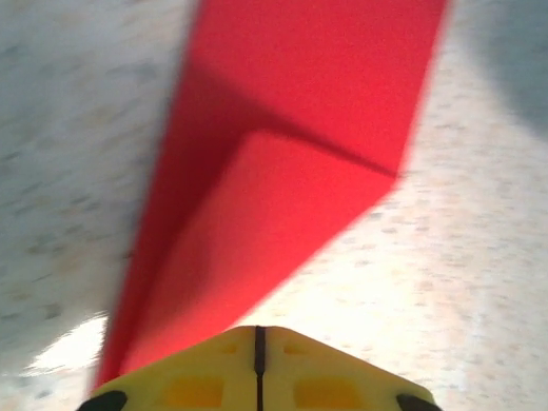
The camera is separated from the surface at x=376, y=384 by 0.067 m.
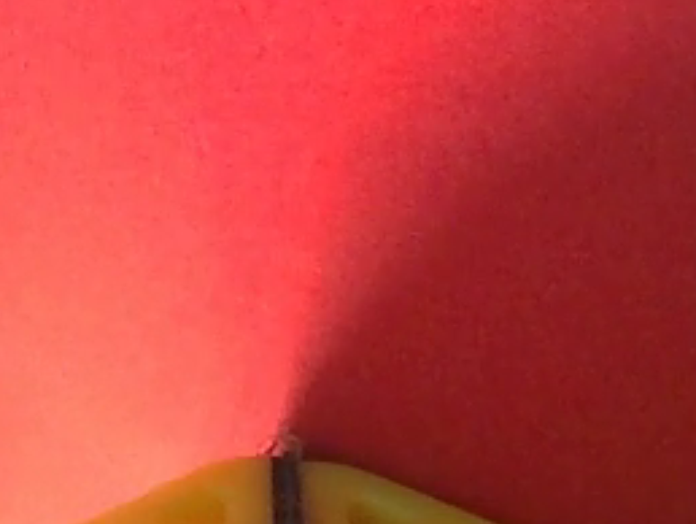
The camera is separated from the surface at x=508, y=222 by 0.073 m.
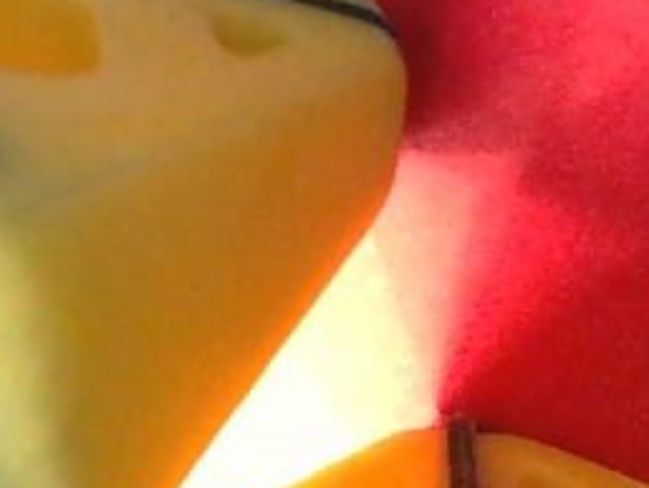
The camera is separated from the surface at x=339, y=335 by 0.096 m.
